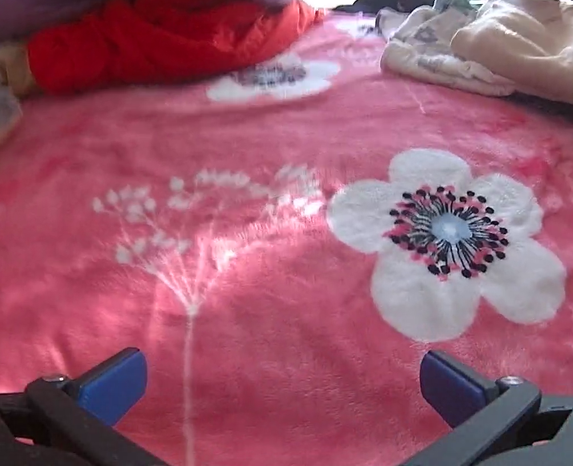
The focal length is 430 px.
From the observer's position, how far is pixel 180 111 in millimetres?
515

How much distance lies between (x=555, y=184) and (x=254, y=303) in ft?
1.194

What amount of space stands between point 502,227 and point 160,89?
0.496m

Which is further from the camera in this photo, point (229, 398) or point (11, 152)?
point (11, 152)

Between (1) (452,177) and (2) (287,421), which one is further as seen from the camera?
(1) (452,177)

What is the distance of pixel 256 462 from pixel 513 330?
0.199 m

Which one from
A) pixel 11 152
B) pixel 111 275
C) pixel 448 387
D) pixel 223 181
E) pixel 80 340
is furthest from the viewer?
pixel 11 152

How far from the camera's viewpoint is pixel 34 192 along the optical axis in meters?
0.391

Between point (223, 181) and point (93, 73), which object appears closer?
point (223, 181)

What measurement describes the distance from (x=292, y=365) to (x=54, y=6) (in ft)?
2.298

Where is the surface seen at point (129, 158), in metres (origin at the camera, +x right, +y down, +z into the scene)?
(-0.170, -0.082, 0.433)

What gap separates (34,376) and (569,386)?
14.27 inches

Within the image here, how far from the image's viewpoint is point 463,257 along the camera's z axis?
32.4 centimetres

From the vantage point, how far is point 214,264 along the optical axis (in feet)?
1.036

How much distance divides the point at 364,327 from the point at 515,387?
188 mm

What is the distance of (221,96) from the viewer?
56.4 centimetres

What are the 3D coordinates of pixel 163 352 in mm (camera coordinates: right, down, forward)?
(-78, 75, 254)

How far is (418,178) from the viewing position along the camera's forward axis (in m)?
0.406

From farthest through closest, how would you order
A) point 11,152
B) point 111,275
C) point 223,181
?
point 11,152 > point 223,181 > point 111,275

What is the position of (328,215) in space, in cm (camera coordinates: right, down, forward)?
(3.6, -1.5, 36.1)

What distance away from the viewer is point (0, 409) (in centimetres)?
7.6

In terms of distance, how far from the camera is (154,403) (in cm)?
22.7

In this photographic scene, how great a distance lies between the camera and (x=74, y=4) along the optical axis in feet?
2.006
